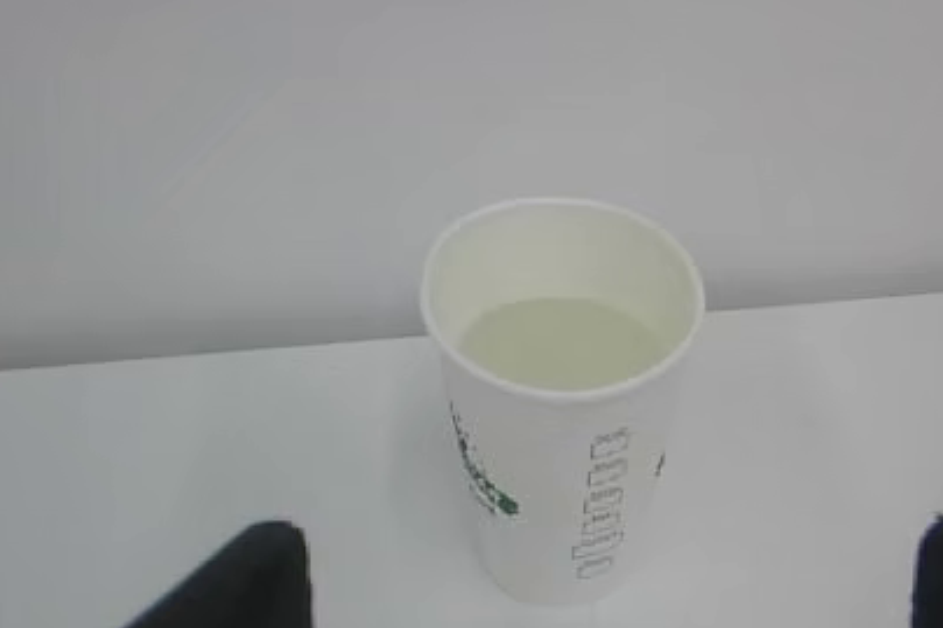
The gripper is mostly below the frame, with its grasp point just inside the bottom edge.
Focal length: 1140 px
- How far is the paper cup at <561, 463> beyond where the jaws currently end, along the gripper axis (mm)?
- ~186 mm
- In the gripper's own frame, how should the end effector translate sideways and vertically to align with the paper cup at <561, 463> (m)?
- Left 0.012 m and down 0.086 m
